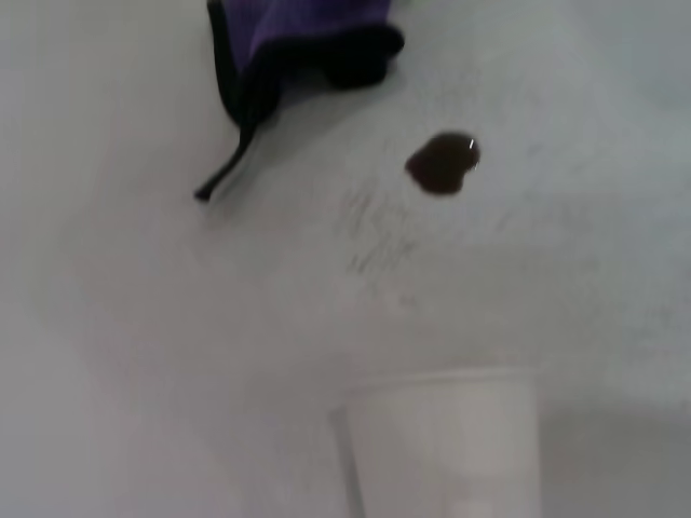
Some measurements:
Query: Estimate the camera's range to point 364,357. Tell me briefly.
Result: About 12.0 inches.
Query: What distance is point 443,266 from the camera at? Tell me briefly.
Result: 12.2 inches, roughly.
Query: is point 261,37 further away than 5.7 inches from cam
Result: Yes
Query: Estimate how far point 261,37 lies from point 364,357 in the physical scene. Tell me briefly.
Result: approx 6.6 inches
